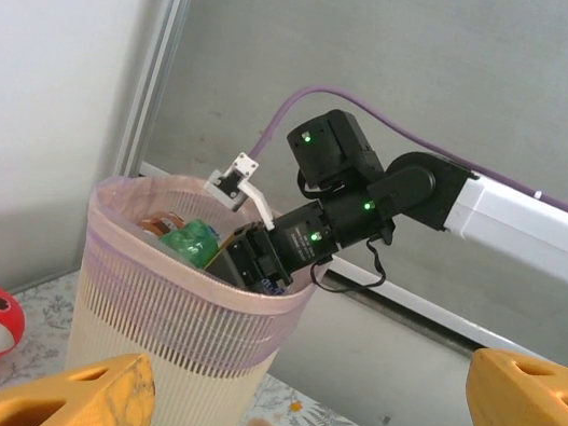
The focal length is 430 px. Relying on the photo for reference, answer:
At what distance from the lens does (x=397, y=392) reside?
0.817 meters

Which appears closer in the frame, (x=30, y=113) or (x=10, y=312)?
(x=10, y=312)

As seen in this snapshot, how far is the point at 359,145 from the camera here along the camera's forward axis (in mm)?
392

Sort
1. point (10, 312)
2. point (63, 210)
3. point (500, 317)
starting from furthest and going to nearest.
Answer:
point (63, 210) > point (500, 317) > point (10, 312)

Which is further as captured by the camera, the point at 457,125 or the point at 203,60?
the point at 203,60

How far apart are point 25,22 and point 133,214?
0.303m

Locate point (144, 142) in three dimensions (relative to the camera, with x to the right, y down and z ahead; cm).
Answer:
(-27.3, -13.8, 84.5)

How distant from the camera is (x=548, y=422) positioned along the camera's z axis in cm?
6.2

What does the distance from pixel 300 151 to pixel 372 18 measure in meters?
0.411

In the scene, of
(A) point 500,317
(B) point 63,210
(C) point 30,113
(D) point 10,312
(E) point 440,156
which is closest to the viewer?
(E) point 440,156

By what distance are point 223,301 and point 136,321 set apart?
0.087 meters

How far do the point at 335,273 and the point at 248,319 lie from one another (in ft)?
1.471

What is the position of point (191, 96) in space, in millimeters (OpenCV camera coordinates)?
(-177, -224, 823)

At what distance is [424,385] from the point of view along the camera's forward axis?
79.5 cm

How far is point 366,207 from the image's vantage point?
383mm

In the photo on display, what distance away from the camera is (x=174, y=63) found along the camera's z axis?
0.822m

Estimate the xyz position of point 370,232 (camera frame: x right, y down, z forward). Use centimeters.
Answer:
(8.0, 1.8, 39.2)

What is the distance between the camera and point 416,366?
79.3cm

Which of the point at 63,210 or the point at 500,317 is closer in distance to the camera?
the point at 500,317

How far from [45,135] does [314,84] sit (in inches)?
17.63

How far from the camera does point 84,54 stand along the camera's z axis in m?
0.683

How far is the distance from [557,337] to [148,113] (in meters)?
0.831

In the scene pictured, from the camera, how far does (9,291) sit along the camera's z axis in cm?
71.3
